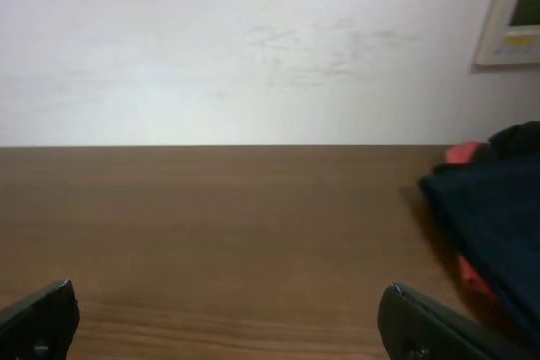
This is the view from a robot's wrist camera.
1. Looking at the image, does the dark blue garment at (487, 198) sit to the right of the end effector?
yes
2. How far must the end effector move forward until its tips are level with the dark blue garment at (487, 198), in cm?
25.9 centimetres
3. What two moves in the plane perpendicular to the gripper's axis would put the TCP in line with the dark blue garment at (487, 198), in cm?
29.9 centimetres right / 10.4 centimetres down
